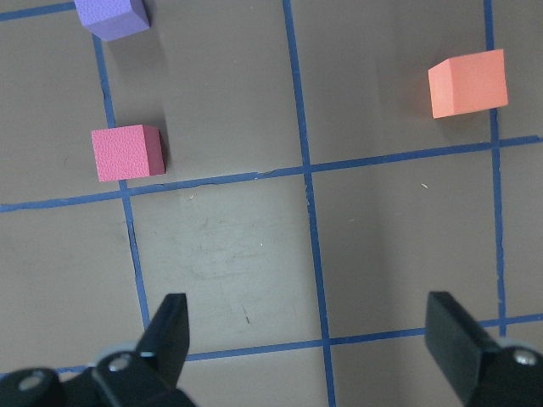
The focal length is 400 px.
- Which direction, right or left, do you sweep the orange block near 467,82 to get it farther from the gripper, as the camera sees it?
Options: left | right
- right
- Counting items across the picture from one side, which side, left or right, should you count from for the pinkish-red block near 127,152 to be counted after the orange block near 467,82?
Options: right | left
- right
